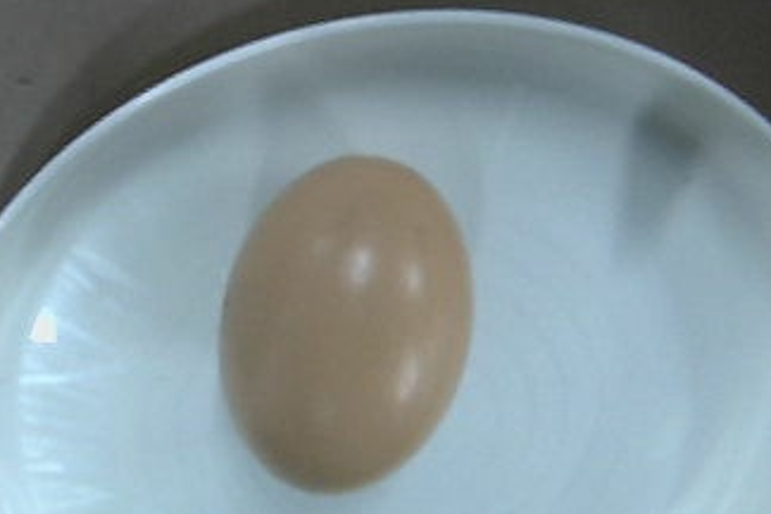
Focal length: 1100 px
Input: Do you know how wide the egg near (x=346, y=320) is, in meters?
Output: 0.048 m.
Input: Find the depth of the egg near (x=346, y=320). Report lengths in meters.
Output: 0.208 m.
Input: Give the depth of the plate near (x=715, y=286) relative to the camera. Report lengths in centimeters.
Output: 21.5 cm.
